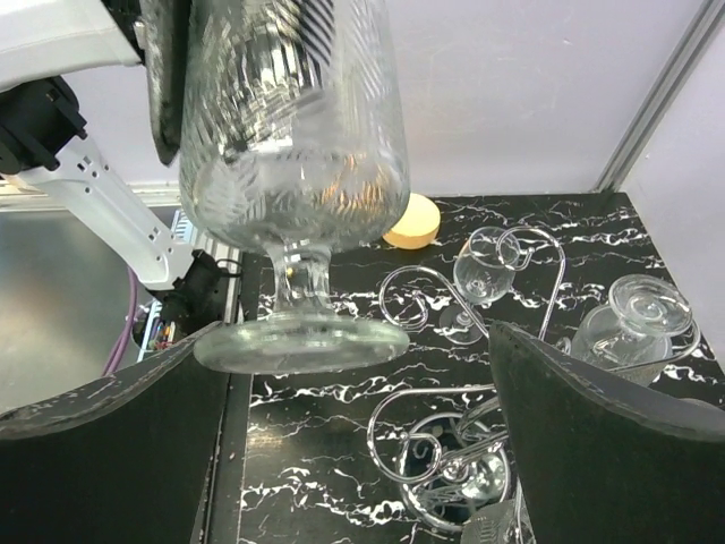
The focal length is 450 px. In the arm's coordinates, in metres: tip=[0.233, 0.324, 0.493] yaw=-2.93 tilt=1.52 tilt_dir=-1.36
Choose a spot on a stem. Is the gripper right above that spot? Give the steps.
Stem: at (300, 265)
Spot straight below the gripper: (352, 534)
Offset right in the image ≈ -0.017 m
Offset up in the image ≈ 0.001 m
Image right, in the arm's axes = (cos(yaw), sin(yaw)) = (cos(-2.93), sin(-2.93)) = (-0.978, -0.210)
Image up, in the arm's axes = (-sin(yaw), cos(yaw)) = (0.210, -0.978)
Move = offset right * image right + offset up * image up = -0.017 * (-0.978, -0.210) + 0.001 * (0.210, -0.978) = (0.017, 0.003) m
Goal = tip + move = (0.233, 0.324) + (0.017, 0.003) = (0.250, 0.327) m
Length of the move = sqrt(0.017^2 + 0.003^2) = 0.017 m
Lined up (within 0.02 m)? 0.017 < 0.02, so yes
